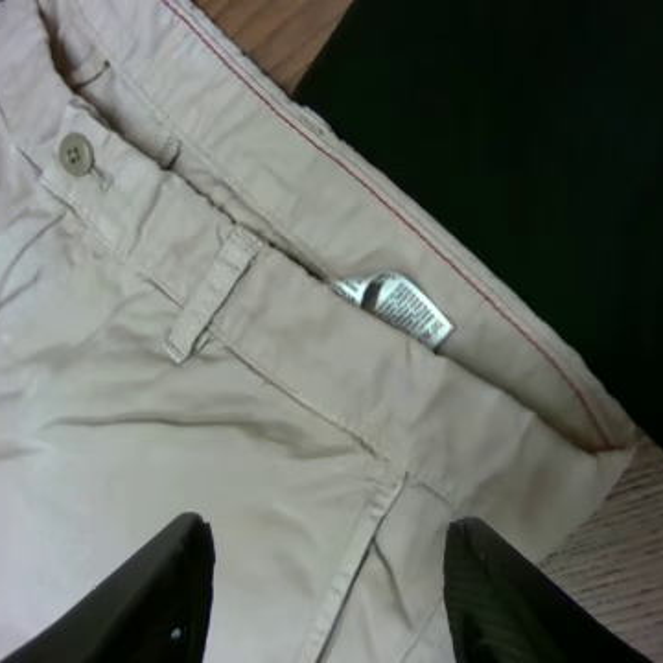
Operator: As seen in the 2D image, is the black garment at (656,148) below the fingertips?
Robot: no
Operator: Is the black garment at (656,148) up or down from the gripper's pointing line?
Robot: up
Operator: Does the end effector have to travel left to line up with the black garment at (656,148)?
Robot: no
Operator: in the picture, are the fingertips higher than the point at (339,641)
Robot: yes
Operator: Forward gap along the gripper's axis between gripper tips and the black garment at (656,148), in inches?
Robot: 3.6
